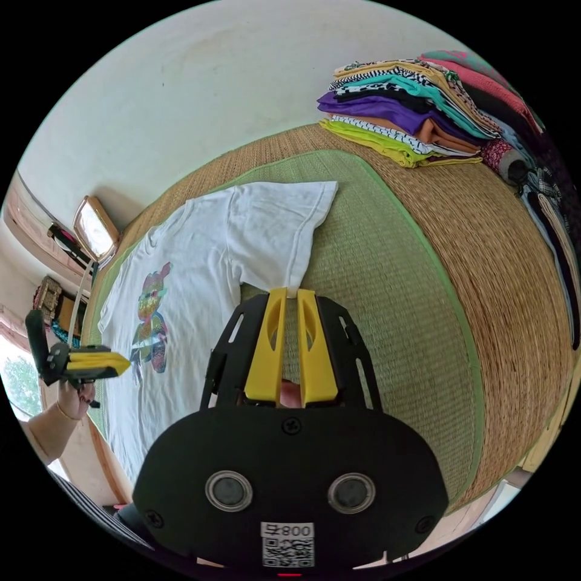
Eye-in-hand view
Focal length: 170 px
**How far is the surface at (410,312) to the surface at (206,346)?
A) 79.1 cm B) 143.9 cm C) 43.5 cm D) 23.9 cm**
D

**How far does the surface at (154,394) lie from the point of view of this shot?
A) 19.1 cm B) 45.8 cm C) 29.6 cm**
A

**what's the real distance the surface at (302,146) to the surface at (405,160)
A) 18.1 cm B) 26.6 cm C) 8.4 cm D) 12.3 cm**
B

**depth of the surface at (206,346)
A) 4.4 cm B) 9.3 cm C) 41.9 cm D) 19.8 cm**
D

